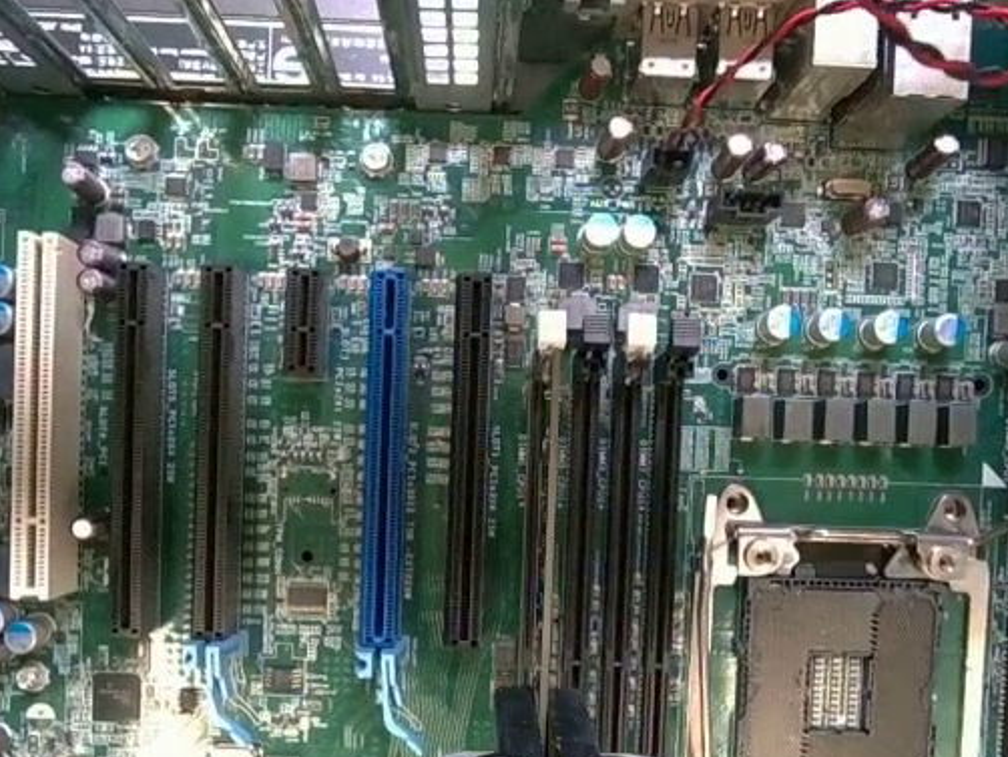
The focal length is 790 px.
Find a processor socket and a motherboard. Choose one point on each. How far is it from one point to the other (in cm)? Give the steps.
Processor socket: pixel (834, 679), depth ≈ 20.0 cm
Motherboard: pixel (316, 543), depth ≈ 19.8 cm
Difference across the image ≈ 13.6 cm
Depth difference = 20.0 − 19.8 = 0.2 cm
Straight-line distance = √(difference across the image² + depth difference²) = √(13.6² + 0.2²) = 13.6 cm
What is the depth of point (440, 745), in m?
0.200
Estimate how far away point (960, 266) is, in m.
0.198
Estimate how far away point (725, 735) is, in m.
0.200
